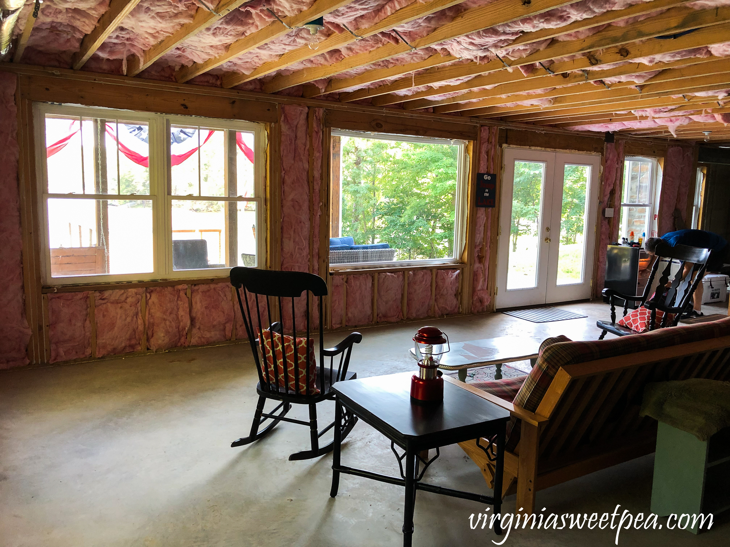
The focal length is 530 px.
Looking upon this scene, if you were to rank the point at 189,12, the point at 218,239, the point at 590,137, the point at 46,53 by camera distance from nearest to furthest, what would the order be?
the point at 189,12 < the point at 46,53 < the point at 218,239 < the point at 590,137

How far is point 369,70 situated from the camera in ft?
14.7

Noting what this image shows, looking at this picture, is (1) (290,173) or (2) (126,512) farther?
(1) (290,173)

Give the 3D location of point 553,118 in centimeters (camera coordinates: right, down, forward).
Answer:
(226, -187, 640)

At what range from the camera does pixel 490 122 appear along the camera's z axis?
6555mm

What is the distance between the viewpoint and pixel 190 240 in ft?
16.5

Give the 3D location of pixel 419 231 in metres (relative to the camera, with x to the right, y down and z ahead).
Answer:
(0.85, -0.65, 8.33)

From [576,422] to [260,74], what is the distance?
3.52 m

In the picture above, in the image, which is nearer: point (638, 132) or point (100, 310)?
point (100, 310)

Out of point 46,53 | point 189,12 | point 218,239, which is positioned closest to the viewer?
point 189,12

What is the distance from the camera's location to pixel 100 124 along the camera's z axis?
4.53 m

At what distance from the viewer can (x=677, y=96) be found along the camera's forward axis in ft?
16.7

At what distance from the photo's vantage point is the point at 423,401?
219 cm

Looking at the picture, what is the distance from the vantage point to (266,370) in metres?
2.88

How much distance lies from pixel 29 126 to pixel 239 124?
1.72 m

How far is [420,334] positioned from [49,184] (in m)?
3.72

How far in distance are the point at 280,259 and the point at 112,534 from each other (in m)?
3.42

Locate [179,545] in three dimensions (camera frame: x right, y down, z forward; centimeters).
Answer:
(-76, 112, 220)

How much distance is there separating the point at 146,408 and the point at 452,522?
7.39 ft

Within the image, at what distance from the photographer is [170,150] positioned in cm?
484

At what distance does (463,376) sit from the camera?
3.59m

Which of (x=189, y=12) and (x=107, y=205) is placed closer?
(x=189, y=12)

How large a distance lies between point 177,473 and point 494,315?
15.7 feet
